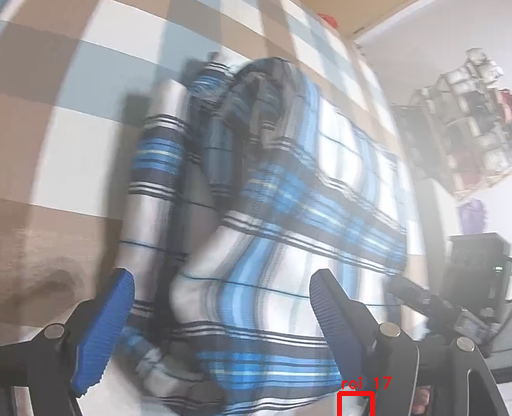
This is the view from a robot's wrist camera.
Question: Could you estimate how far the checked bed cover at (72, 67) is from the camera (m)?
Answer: roughly 0.151 metres

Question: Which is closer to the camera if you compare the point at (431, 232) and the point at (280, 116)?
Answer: the point at (280, 116)

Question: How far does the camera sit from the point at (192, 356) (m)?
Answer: roughly 0.130 metres

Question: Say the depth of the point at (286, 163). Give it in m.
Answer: roughly 0.157 metres

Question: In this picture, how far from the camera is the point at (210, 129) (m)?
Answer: roughly 0.181 metres

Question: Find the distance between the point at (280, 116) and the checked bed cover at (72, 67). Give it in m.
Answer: roughly 0.148 metres

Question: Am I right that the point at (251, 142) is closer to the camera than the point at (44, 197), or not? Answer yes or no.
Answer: no

